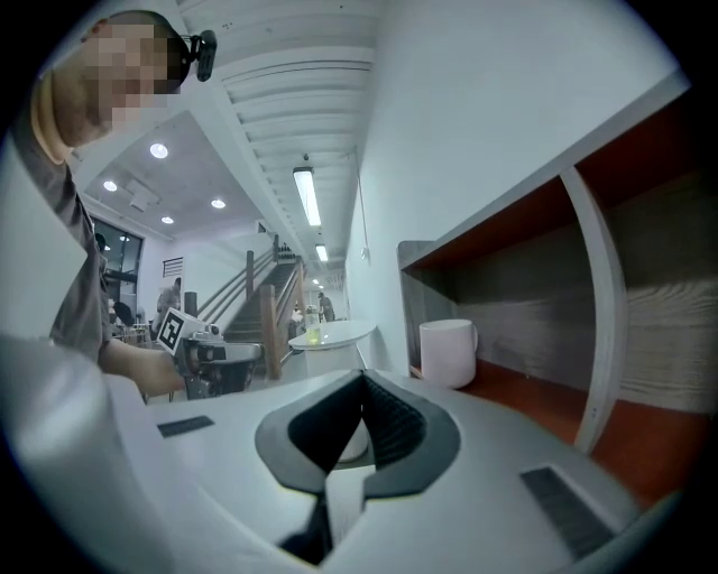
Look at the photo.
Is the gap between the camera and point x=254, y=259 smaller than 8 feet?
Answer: No.
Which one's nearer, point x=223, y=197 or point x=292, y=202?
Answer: Point x=292, y=202.
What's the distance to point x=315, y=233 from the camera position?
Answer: 11.6 feet.
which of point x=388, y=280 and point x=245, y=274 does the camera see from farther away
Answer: Point x=245, y=274.
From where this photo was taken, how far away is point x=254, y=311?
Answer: 10.9 feet.
